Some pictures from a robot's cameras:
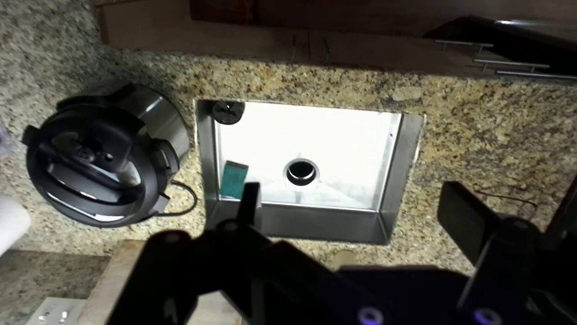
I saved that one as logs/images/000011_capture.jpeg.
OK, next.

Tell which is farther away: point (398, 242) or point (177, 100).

point (398, 242)

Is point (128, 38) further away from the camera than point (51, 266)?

nope

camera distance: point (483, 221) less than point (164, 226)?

yep

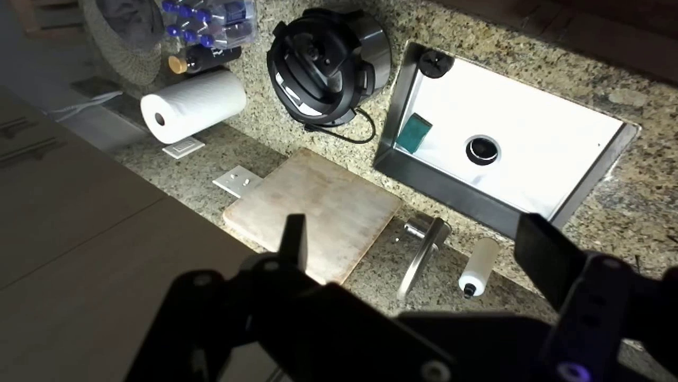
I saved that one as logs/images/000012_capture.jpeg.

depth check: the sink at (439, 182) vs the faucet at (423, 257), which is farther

the sink

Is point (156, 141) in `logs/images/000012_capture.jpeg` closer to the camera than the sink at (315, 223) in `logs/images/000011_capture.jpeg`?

nope

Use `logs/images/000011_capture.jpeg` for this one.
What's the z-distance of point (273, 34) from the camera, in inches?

roughly 39.9 inches

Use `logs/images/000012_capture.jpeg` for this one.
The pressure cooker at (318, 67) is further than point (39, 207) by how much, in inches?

roughly 6.9 inches

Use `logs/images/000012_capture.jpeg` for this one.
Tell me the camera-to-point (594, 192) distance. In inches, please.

roughly 34.2 inches

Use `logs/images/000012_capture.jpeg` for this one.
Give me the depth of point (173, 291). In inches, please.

roughly 4.1 inches

